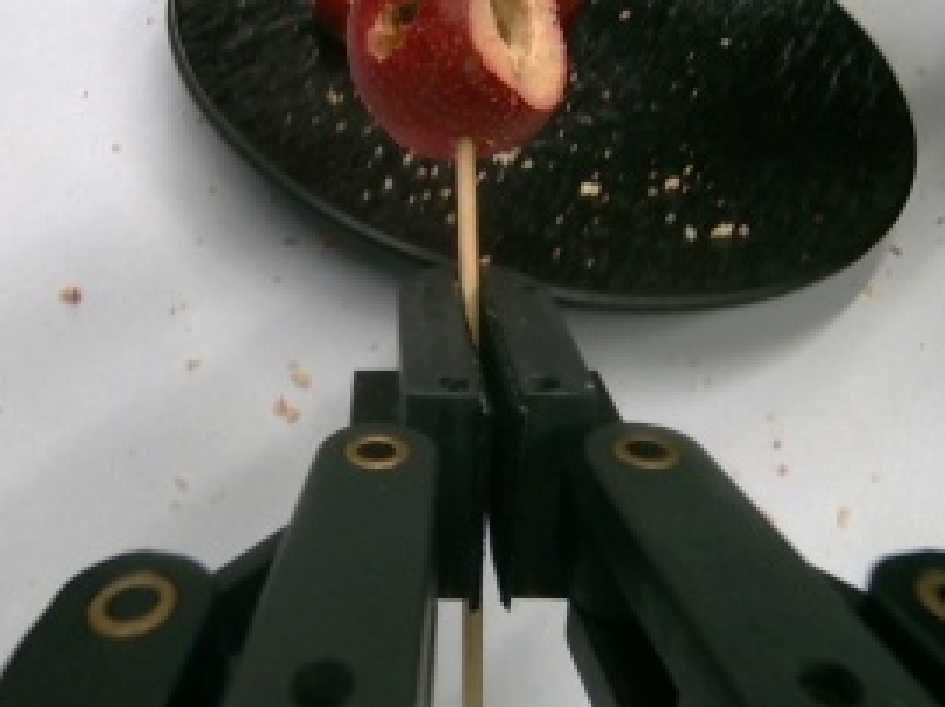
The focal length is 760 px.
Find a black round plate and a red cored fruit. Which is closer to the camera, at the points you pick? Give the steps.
Black round plate: at (712, 180), depth ~ 19.8 cm
Red cored fruit: at (456, 57), depth ~ 8.0 cm
Comparison: 8.0 < 19.8
Closer to the camera: red cored fruit
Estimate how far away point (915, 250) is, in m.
0.21
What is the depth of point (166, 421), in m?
0.15
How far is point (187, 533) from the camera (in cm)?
13.6
